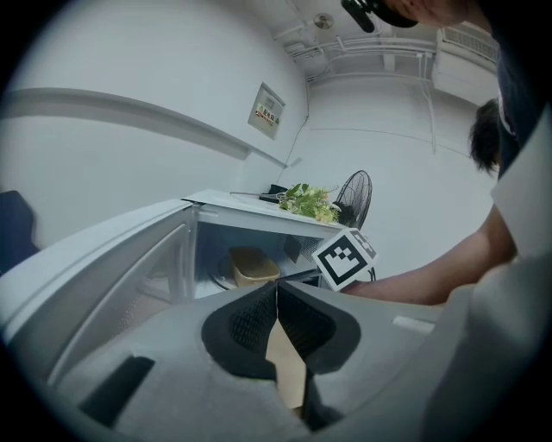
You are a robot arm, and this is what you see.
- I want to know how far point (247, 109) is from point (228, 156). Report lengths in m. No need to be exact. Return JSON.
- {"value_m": 0.5}
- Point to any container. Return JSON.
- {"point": [253, 266]}
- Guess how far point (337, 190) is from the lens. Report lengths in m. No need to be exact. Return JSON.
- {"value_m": 1.5}
